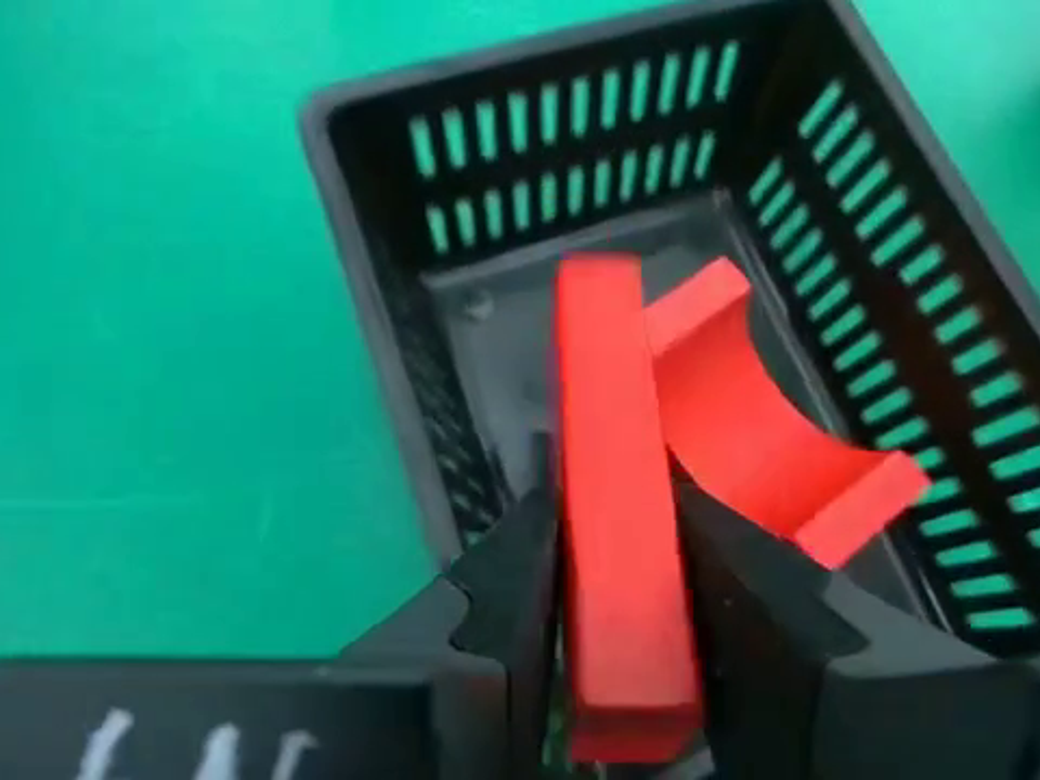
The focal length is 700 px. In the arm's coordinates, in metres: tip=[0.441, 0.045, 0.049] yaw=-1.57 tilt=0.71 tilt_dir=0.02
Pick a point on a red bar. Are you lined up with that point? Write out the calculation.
Red bar: pixel (618, 544)
Going straight down, the gripper lands at: (607, 514)
Gap right in the picture ≈ 0.000 m
Gap up in the picture ≈ -0.007 m
Picture right, in the arm's axes = (cos(yaw), sin(yaw)) = (cos(-1.57), sin(-1.57)) = (0.001, -1.000)
Picture up, in the arm's axes = (-sin(yaw), cos(yaw)) = (1.000, 0.001)
Move = gap right × picture right + gap up × picture up = 0.000 × (0.001, -1.000) + (-0.007) × (1.000, 0.001) = (-0.007, 0.000) m
Goal = tip + move = (0.441, 0.045) + (-0.007, 0.000) = (0.434, 0.045) m
Distance to move = √((-0.007)² + 0.000²) = 0.007 m
Lined up (within 0.02 m)? 0.007 < 0.02, so yes
